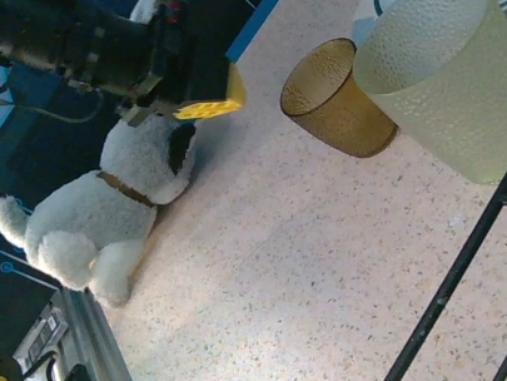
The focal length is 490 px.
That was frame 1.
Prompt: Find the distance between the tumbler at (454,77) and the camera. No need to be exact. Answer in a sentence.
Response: Along the camera's viewing axis, the tumbler at (454,77) is 24 cm out.

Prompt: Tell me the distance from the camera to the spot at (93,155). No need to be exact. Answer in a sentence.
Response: Along the camera's viewing axis, the spot at (93,155) is 74 cm out.

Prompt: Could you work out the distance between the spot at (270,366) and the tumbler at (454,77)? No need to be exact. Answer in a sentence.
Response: The direct distance between the spot at (270,366) and the tumbler at (454,77) works out to 25 cm.

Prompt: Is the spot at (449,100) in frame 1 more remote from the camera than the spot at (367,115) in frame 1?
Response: no

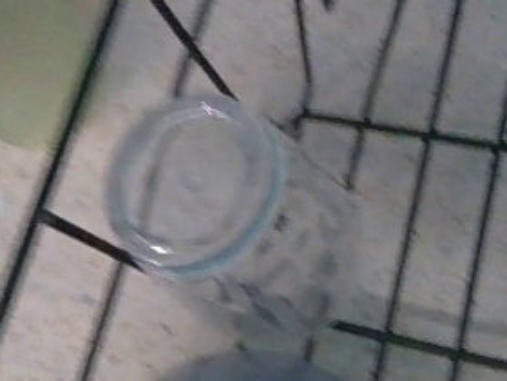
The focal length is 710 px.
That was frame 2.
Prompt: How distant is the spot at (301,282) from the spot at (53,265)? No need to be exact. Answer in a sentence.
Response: The 3D distance between the spot at (53,265) and the spot at (301,282) comes to 14 cm.

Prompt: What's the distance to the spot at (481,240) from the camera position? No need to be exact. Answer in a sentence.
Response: The distance from the camera to the spot at (481,240) is 29 cm.

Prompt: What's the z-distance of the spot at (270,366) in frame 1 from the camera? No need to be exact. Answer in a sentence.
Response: The estimated depth of the spot at (270,366) in frame 1 from the camera is 37 cm.

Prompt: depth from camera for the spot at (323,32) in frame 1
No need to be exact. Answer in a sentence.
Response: Measured from the camera, the spot at (323,32) in frame 1 is 57 cm away.

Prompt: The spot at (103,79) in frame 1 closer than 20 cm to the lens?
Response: no

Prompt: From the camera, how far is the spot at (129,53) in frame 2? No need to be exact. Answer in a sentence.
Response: By my estimate, the spot at (129,53) in frame 2 is 35 cm from the camera.

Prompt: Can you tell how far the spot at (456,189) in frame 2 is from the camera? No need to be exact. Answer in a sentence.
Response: The estimated depth of the spot at (456,189) in frame 2 from the camera is 30 cm.

